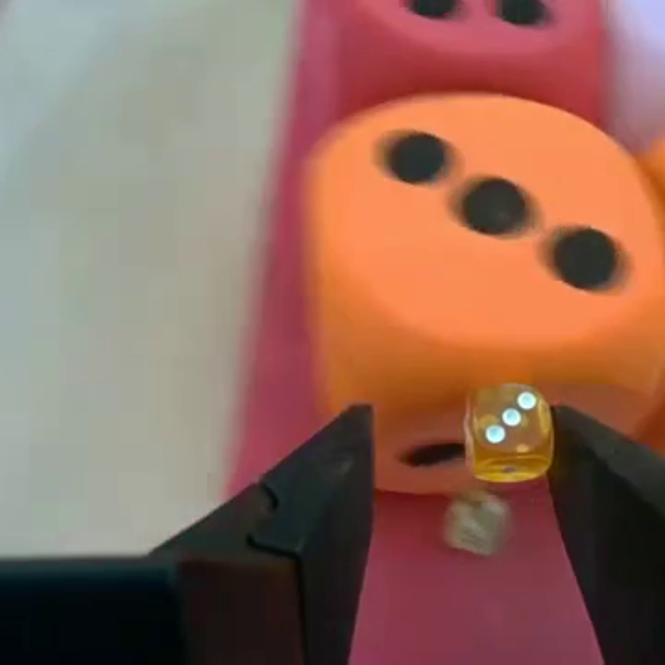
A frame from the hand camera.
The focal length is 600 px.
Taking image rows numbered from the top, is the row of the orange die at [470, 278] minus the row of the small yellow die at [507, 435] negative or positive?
Negative
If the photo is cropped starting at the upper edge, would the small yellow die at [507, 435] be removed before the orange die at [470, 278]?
No
